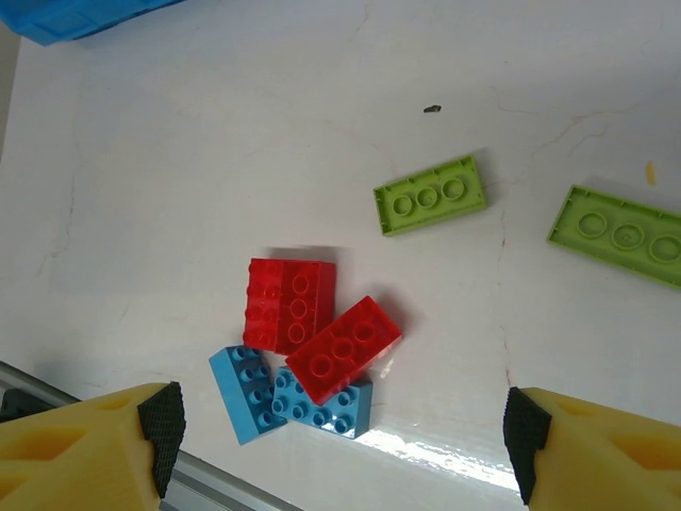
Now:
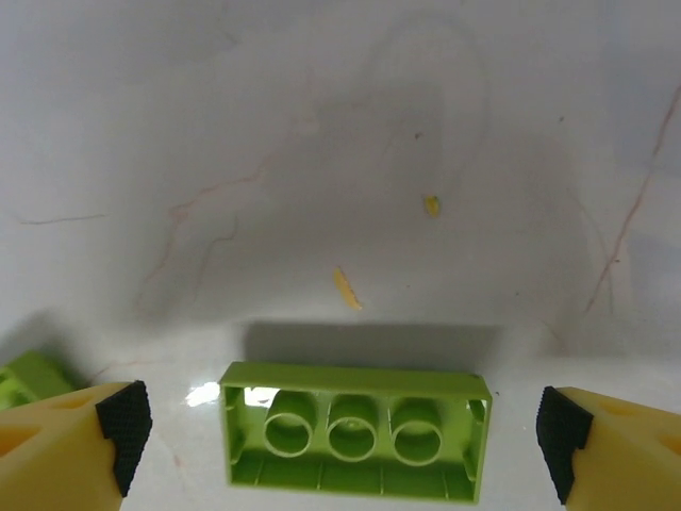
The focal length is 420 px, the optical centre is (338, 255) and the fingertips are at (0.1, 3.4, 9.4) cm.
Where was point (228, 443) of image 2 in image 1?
[558, 217]
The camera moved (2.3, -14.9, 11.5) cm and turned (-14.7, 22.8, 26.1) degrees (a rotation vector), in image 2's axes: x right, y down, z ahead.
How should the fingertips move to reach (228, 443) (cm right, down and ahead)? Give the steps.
Same point in image 1: (558, 217)
Lens distortion: small
Without the rotation = (558, 217) rotated by (14.7, -22.8, -26.1) degrees = (326, 60)
Parallax in y = 60 - 443 = -383 px
Pixels from centre = 60 - 255 = -195 px
Depth = (focal length · move down - pixels from centre · move ahead) / parallax = (420 · (-14.9) - (-195) · 11.5) / (-383) = (-6258 - (-2242.5)) / (-383) = -4015.5 / (-383) = 10.5 cm
Right of the camera = (x - centre x) · depth / focal length = (228 - 338) · 10.5 / 420 = -2.8 cm
Down from the camera = (y - centre y) · depth / focal length = (443 - 255) · 10.5 / 420 = 4.7 cm
Offset = (right, down, depth) - fingertips = (-2.8, 4.7, 10.5) - (0.1, 3.4, 9.4) = (-2.9, 1.3, 1.1) cm
Between the fingers? maybe
